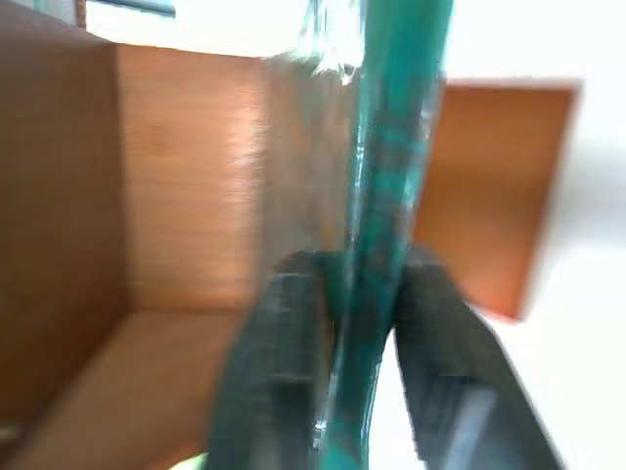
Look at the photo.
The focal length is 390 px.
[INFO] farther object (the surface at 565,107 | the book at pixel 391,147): The surface at 565,107
